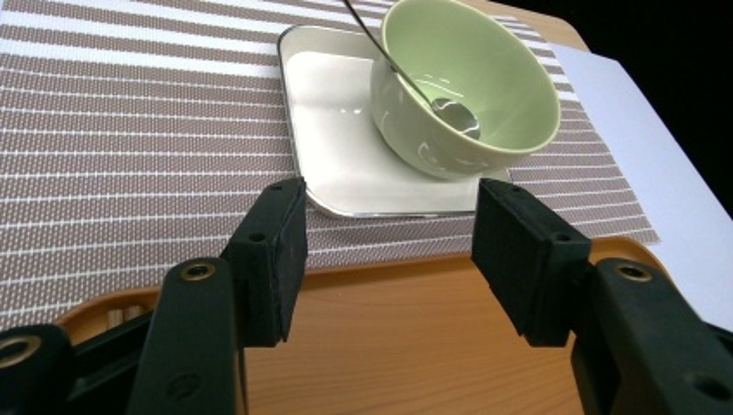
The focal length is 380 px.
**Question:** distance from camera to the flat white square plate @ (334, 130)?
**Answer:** About 9.6 inches

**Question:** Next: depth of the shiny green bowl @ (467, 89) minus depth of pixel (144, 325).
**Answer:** About 8.0 inches

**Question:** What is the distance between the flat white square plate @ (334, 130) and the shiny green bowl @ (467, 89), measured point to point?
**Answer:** About 4.2 inches

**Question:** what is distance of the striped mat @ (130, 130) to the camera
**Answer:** About 7.8 inches

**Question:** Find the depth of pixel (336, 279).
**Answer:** About 7.6 inches

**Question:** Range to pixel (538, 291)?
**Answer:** About 3.1 inches

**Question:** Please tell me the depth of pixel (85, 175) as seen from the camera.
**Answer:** About 7.1 inches

